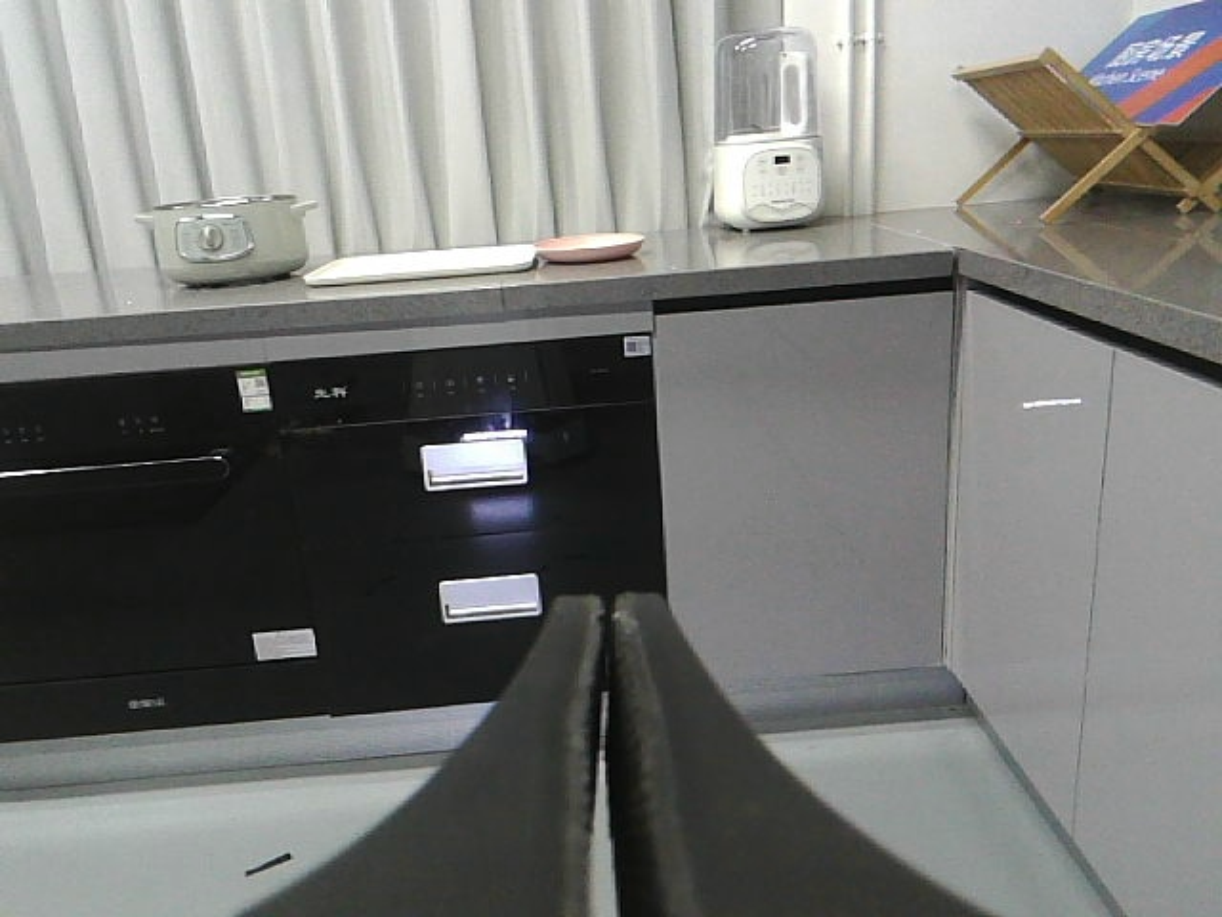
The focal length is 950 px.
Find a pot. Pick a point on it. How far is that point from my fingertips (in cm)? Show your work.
Where the fingertips would meet: at (608, 666), depth ≈ 12.0 cm
Pot: at (222, 239), depth ≈ 155.8 cm
Ahead = object depth - fingertip depth = 155.8 - 12.0 = 143.8 cm
Right of the fingertips ≈ -62.9 cm
Down from the fingertips ≈ -34.2 cm
Total distance = √(ahead² + right² + down²) = √(143.8² + (-62.9)² + (-34.2)²) = 160.6 cm
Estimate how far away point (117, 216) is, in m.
1.98
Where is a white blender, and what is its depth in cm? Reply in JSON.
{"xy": [770, 148], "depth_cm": 177.0}
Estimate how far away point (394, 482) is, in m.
1.51
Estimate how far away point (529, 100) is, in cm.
190.5
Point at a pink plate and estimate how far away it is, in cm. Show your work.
Location: (600, 247)
Edges: (537, 252), (640, 244)
Span in the image = √((640 - 537)² + (252 - 244)²) = 103 px
Actual span ≈ 17.3 cm
Distance from the camera = focal length · actual span / span in the image = 950 · 17.3 / 103 = 159.6 cm
